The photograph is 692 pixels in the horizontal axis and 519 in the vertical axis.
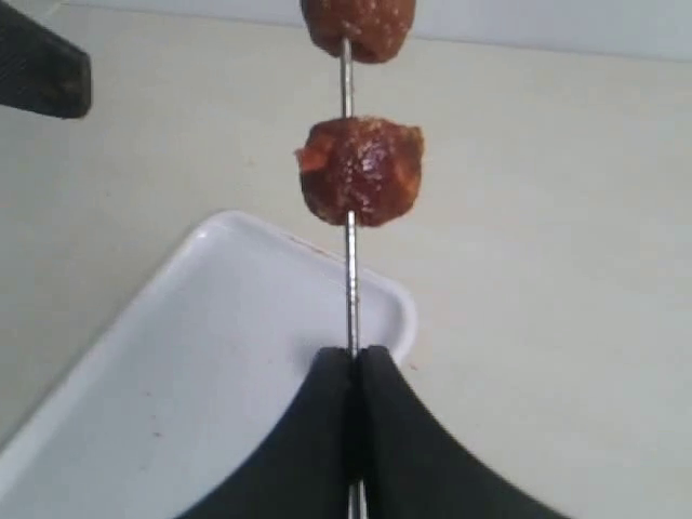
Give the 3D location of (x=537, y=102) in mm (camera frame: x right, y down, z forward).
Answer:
(127, -89, 350)

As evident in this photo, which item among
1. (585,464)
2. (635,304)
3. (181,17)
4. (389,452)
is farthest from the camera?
(181,17)

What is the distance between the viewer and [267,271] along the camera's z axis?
35.3 cm

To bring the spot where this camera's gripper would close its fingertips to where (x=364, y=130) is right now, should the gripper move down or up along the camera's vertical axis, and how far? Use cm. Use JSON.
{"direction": "up", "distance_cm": 5.4}

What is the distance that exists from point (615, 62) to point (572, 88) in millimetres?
31

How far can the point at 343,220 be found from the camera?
10.3 centimetres

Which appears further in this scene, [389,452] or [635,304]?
[635,304]

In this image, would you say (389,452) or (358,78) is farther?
(358,78)

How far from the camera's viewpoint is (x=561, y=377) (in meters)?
0.250

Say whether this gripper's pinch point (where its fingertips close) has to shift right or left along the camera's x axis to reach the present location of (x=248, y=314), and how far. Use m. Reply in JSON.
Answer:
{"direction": "left", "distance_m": 0.063}

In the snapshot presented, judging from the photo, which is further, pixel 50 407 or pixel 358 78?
pixel 358 78

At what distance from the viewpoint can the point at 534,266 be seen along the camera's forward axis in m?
0.287

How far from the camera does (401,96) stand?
0.403m

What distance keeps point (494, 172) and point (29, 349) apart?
35.4cm

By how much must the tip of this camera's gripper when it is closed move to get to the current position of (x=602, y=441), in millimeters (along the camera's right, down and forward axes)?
(109, 53, 110)

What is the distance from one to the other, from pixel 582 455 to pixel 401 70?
11.80 inches

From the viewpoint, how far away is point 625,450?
0.225 m

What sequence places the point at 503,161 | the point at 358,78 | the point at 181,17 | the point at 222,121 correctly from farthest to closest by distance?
the point at 181,17, the point at 222,121, the point at 358,78, the point at 503,161

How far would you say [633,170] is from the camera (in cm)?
29.6

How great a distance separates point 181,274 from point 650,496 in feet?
0.983

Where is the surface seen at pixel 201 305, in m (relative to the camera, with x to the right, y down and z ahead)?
(-0.095, 0.045, 0.357)

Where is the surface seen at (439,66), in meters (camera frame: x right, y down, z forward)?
(0.072, -0.130, 0.406)

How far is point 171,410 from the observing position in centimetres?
31.9

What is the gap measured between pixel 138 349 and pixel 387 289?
6.88 inches

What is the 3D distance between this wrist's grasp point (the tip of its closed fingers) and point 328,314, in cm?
19.7

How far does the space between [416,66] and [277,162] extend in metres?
0.132

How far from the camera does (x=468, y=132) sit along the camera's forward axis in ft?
1.175
